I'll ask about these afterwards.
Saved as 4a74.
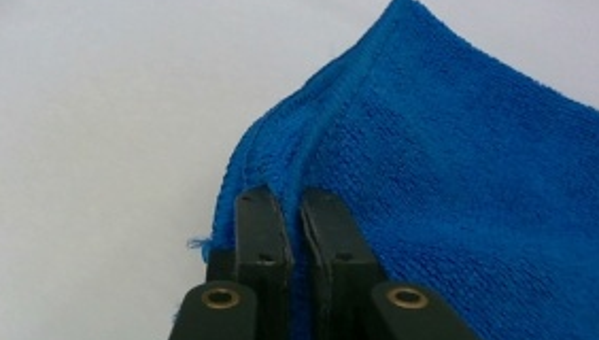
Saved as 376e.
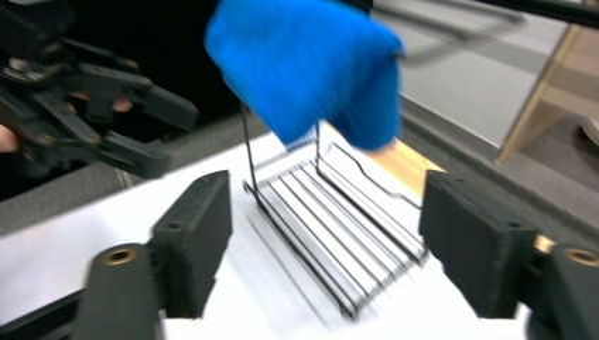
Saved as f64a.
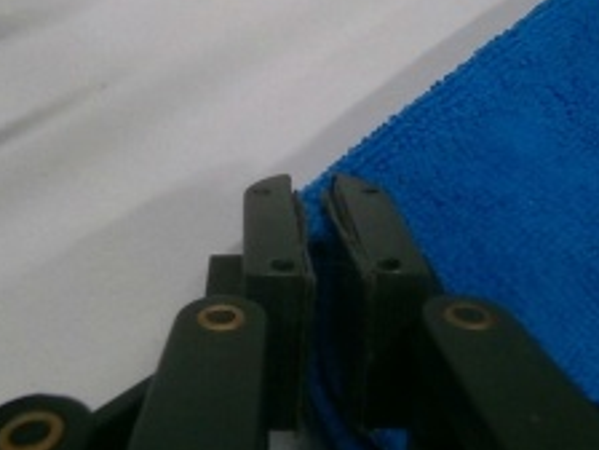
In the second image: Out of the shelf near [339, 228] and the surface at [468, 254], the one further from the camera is the shelf near [339, 228].
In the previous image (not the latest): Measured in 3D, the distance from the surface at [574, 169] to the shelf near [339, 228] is 149.1 cm.
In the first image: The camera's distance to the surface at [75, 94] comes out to 22.5 cm.
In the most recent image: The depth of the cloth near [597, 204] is 11.6 cm.
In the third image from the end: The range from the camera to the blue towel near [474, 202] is 13.7 cm.
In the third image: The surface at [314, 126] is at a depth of 13.0 cm.
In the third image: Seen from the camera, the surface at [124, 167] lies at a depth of 11.4 cm.
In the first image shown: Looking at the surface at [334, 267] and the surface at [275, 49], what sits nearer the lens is the surface at [334, 267].
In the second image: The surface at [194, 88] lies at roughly 137.4 cm from the camera.
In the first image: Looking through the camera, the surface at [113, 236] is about 17.9 cm away.
